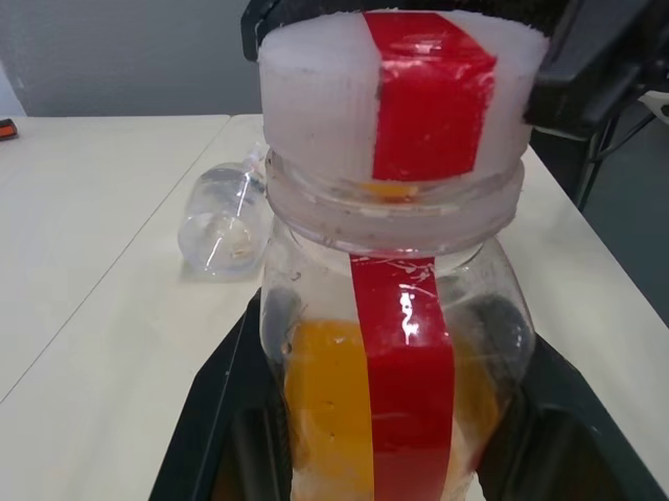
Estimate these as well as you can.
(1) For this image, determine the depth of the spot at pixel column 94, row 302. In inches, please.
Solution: Somewhere near 11 inches.
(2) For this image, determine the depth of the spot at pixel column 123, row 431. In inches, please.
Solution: Somewhere near 8 inches.
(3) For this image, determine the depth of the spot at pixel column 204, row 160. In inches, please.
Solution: Somewhere near 19 inches.
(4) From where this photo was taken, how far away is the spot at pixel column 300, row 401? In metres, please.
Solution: Its depth is about 0.06 metres.
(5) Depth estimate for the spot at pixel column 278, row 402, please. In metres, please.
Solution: Roughly 0.06 metres.
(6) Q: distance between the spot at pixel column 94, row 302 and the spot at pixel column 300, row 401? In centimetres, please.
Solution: approx 28 centimetres
